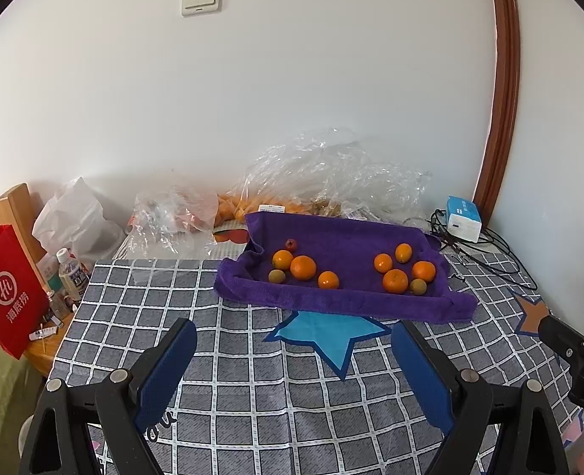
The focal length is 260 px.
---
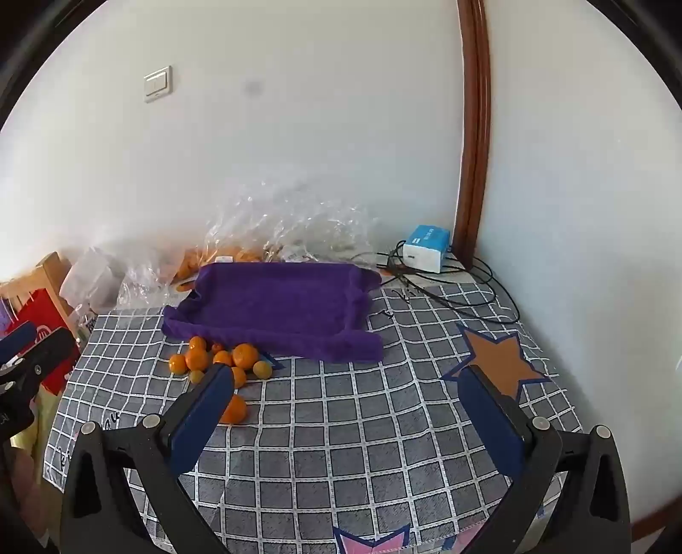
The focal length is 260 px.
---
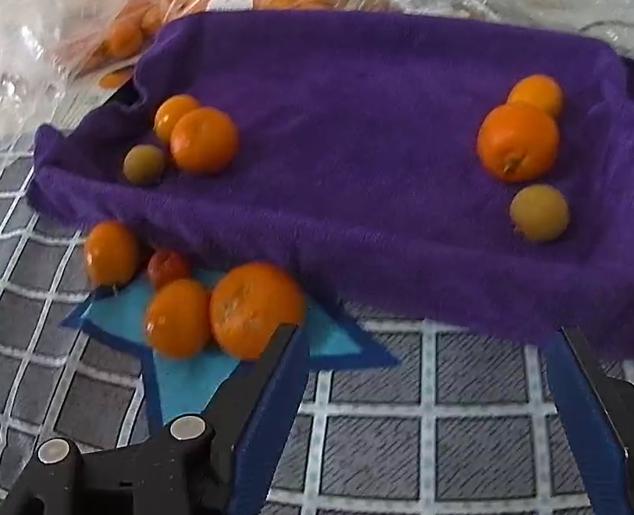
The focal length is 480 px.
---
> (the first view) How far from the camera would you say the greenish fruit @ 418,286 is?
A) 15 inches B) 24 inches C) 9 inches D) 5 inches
A)
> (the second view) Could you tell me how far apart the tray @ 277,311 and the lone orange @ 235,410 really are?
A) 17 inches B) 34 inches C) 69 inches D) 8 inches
D)
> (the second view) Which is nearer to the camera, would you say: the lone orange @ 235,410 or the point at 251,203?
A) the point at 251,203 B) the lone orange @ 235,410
B)
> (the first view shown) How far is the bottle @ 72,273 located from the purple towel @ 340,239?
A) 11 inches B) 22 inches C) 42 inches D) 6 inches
B)
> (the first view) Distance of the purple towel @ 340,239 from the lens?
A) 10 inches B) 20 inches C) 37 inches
B)
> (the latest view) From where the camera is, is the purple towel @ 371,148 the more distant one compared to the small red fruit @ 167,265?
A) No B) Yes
B)
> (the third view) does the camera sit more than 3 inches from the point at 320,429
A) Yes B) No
A)
